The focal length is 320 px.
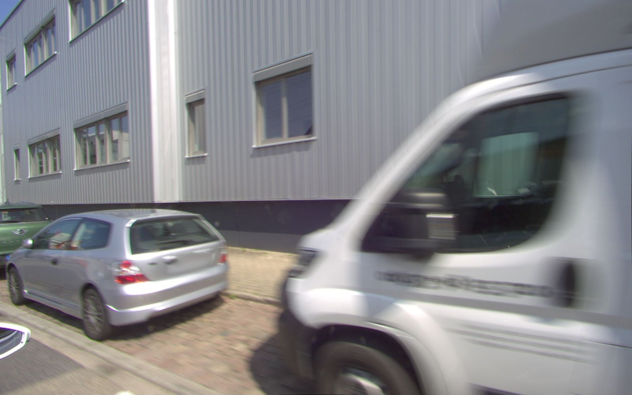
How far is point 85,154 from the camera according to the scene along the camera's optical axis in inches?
533

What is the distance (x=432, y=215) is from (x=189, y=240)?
341 cm

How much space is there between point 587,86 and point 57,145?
18160 millimetres

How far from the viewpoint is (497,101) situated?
1.57m

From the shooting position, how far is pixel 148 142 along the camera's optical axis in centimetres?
972

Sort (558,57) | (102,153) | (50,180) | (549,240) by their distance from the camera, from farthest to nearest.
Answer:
(50,180) > (102,153) > (549,240) > (558,57)

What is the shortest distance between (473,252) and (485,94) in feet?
6.66

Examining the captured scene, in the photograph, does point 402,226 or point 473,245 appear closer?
point 402,226

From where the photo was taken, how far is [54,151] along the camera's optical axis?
14.9 metres

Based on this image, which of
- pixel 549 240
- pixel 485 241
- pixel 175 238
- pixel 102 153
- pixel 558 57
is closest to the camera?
pixel 558 57

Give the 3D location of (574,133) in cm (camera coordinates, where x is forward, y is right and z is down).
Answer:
(138, 110, -29)

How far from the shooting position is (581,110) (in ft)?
4.53

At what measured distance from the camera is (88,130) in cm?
1247

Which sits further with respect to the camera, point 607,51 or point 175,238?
point 175,238

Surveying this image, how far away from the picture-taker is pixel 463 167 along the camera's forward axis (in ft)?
5.23

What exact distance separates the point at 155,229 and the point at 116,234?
55.1 inches

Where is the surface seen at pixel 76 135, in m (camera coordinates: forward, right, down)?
(12.92, -9.59, -2.60)

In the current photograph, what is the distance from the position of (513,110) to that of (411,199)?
23.6 inches

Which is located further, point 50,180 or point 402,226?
point 50,180

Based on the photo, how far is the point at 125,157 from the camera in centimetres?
1081

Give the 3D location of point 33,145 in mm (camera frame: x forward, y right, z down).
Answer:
(16391, -14361, -2807)

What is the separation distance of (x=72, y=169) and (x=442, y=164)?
15705 mm

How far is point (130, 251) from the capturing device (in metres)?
3.55
